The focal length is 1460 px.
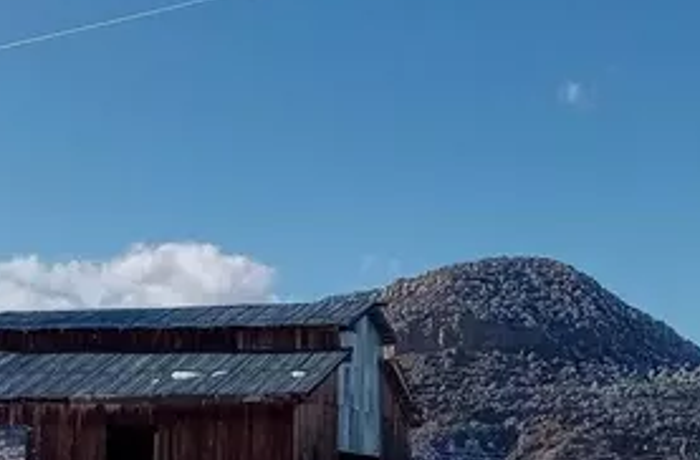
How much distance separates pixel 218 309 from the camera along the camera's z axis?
1152 inches

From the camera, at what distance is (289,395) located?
2461 cm

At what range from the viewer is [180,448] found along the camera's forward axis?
25469 mm

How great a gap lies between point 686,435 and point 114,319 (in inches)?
1647

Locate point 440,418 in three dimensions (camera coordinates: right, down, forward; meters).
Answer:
(4.54, 9.41, 72.51)

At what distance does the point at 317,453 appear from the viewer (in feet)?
85.0

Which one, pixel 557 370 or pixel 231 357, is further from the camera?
pixel 557 370

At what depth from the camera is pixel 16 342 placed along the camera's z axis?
29.5m

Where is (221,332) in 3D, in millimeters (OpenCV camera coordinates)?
(-2493, 1982, 28029)

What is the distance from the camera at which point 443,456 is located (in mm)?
67698

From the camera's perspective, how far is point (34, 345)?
96.3ft

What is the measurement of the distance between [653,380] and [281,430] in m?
54.3

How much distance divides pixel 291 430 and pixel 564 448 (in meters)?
42.5

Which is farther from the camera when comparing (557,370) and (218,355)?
(557,370)

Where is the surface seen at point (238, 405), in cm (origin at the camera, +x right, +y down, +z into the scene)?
(-193, 306, 2516)

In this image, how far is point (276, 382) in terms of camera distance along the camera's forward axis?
2527 centimetres

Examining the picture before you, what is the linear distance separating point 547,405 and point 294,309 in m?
45.7

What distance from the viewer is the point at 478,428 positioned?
2778 inches

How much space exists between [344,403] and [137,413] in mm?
4104

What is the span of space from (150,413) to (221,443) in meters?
1.45
